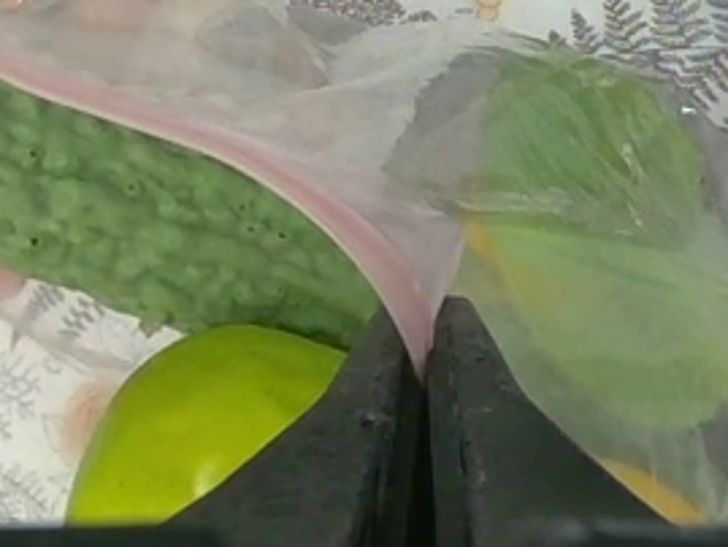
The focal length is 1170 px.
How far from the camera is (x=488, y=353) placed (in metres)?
0.121

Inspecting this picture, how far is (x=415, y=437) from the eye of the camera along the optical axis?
0.107 metres

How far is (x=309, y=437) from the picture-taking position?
99mm

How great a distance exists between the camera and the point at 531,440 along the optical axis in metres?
0.097

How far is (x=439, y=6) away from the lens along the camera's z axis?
1.522ft

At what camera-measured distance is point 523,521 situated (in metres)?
0.079

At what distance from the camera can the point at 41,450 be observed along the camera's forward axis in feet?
1.587

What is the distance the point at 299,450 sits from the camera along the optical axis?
0.315ft
